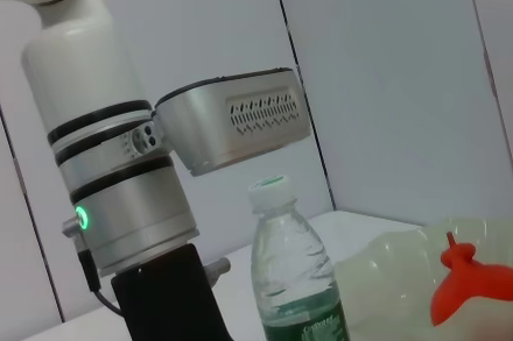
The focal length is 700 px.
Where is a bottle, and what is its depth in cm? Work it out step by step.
Position in the image: (297, 277)
Edges: (252, 279), (330, 261)
Apparent size = √((330 − 252)² + (279 − 261)²) = 80 px
True size ≈ 5.8 cm
Depth = focal length × true size ÷ apparent size = 700 × 5.8 ÷ 80 = 50.8 cm
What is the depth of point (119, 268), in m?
0.411
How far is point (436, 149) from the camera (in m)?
0.836
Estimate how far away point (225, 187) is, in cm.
100.5
